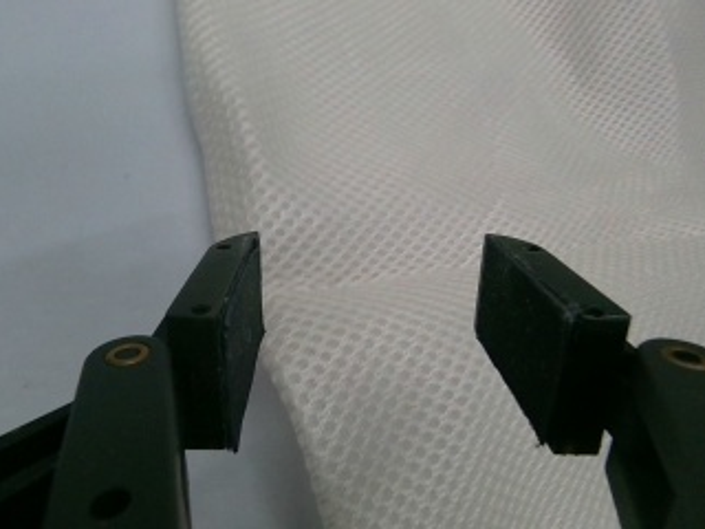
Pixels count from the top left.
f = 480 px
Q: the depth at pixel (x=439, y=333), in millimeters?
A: around 154 millimeters
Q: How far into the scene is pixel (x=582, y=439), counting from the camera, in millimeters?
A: around 79 millimeters
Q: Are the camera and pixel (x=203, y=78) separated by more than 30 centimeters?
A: no
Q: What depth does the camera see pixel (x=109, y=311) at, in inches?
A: around 5.4 inches
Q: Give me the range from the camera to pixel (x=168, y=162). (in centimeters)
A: around 15.9 centimeters
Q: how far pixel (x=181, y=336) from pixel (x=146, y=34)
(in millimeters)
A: around 149 millimeters
